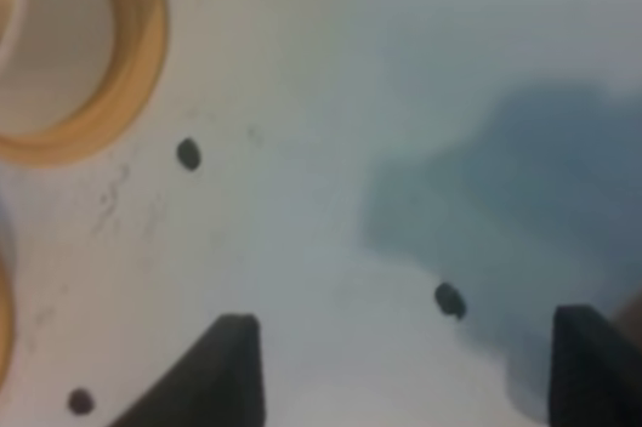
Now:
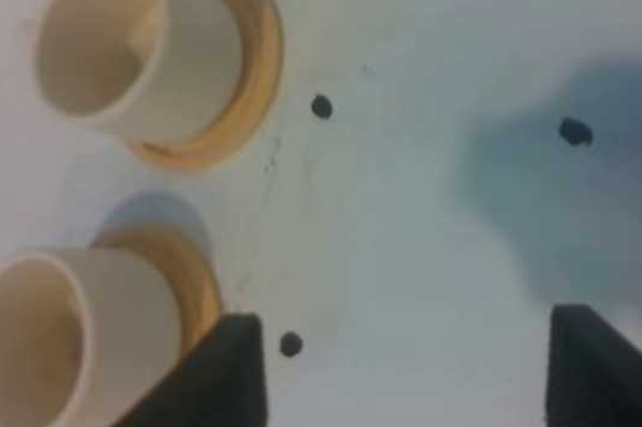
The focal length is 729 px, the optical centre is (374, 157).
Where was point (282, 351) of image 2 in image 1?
[70, 407]
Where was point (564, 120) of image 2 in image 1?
[444, 283]
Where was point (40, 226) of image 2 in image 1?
out of view
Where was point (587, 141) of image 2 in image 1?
[460, 315]
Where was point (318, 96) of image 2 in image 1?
[188, 140]
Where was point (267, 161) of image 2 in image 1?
[108, 190]
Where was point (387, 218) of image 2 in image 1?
[226, 311]
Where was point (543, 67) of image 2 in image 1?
[441, 215]
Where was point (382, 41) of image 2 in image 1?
[279, 107]
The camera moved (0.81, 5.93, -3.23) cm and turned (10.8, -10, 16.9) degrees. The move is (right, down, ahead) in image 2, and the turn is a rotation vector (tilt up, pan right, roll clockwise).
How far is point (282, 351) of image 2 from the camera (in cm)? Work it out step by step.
Same point in image 1: (70, 407)
Lens distortion: small
Corrected for the turn = (70, 407) rotated by (-10.8, 10, -16.9) degrees = (296, 620)
Disparity in y = 620 - 351 = 269 px
Pixels from centre = 620 - 157 = 463 px
Depth = (focal length * move down - pixels from centre * move ahead) / disparity = (729 * 5.93 - 463 * (-3.23)) / 269 = (4322.97 - (-1495.49)) / 269 = 5818.46 / 269 = 21.6 cm
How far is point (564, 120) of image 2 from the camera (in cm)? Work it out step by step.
Same point in image 1: (444, 283)
Lens distortion: small
Corrected for the turn = (444, 283) rotated by (-10.8, 10, -16.9) degrees = (640, 389)
Disparity in y = 389 - 120 = 269 px
Pixels from centre = 389 - 157 = 232 px
Depth = (focal length * move down - pixels from centre * move ahead) / disparity = (729 * 5.93 - 232 * (-3.23)) / 269 = (4322.97 - (-749.36)) / 269 = 5072.33 / 269 = 18.9 cm
